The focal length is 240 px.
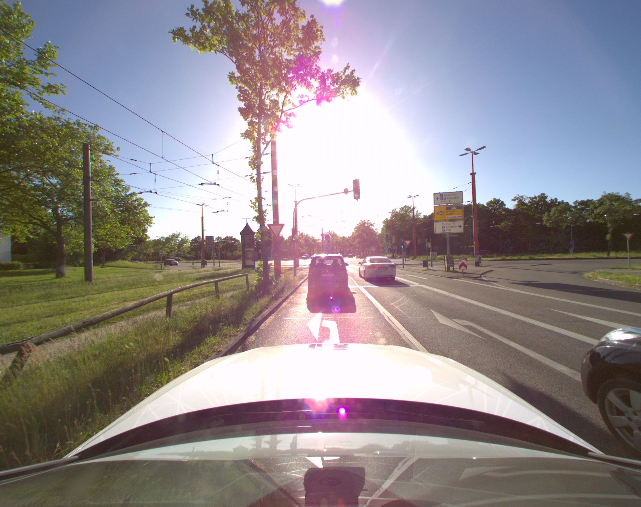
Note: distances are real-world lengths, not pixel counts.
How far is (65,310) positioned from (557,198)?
7842 centimetres

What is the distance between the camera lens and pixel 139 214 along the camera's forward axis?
24.9m

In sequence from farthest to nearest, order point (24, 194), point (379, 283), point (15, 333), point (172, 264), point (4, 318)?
1. point (172, 264)
2. point (24, 194)
3. point (379, 283)
4. point (4, 318)
5. point (15, 333)

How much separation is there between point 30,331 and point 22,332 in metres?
0.10

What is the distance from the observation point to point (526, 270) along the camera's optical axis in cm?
1847

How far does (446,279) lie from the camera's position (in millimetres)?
14345

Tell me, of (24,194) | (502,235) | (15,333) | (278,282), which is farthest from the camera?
(502,235)

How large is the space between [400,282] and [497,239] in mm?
60883

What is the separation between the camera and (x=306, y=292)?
400 inches

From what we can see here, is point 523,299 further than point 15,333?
Yes

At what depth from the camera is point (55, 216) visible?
23.4 meters

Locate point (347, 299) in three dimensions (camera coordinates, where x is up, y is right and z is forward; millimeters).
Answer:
(-1629, 787, 8353)

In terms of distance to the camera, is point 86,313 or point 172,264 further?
point 172,264

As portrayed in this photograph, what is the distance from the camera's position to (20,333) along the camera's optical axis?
4.42 m

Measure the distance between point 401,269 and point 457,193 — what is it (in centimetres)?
937

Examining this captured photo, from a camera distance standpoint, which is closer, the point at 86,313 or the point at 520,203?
the point at 86,313

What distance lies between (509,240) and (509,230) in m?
4.59

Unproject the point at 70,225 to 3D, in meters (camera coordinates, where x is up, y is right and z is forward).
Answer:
(2.91, -28.05, 26.40)

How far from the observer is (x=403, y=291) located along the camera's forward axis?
9.88 metres

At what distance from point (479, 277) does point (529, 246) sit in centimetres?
5901

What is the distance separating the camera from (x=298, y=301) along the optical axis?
820cm

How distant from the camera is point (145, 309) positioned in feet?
22.8

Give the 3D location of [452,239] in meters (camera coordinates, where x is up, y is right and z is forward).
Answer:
(3.37, 33.44, 62.94)
